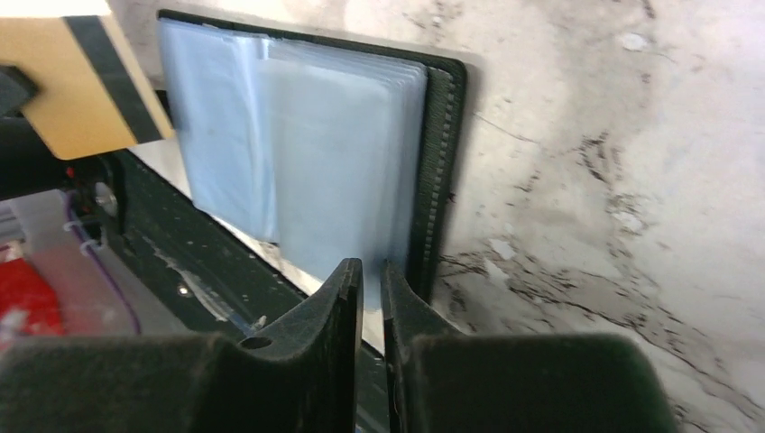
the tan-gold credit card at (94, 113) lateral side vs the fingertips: Left
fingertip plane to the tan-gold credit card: 7 centimeters
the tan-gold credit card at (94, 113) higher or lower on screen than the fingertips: Higher
